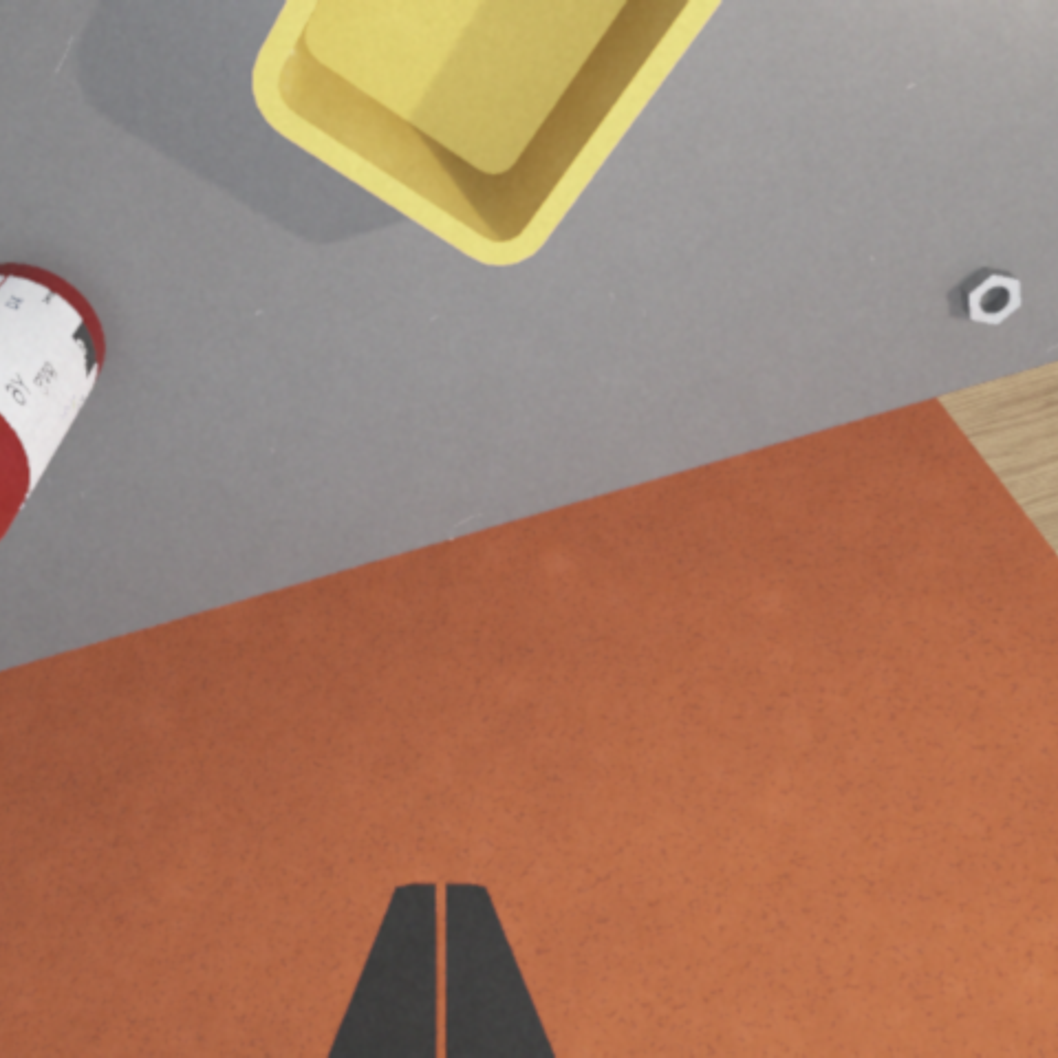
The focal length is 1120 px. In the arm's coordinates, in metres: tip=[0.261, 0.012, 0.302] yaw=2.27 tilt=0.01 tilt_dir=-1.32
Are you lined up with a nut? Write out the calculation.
Nut: at (999, 303)
Spot straight below the gripper: (449, 104)
Gap right in the picture ≈ 0.227 m
Gap up in the picture ≈ -0.077 m
Picture right, in the arm's axes = (cos(yaw), sin(yaw)) = (cos(2.27), sin(2.27)) = (-0.644, 0.765)
Picture up, in the arm's axes = (-sin(yaw), cos(yaw)) = (-0.765, -0.644)
Move = gap right × picture right + gap up × picture up = 0.227 × (-0.644, 0.765) + (-0.077) × (-0.765, -0.644) = (-0.087, 0.223) m
New position = tip + move = (0.261, 0.012) + (-0.087, 0.223) = (0.174, 0.235) m
Length of the move = √((-0.087)² + 0.223²) = 0.239 m
Lined up (within 0.02 m)? 0.239 ≥ 0.02, so no
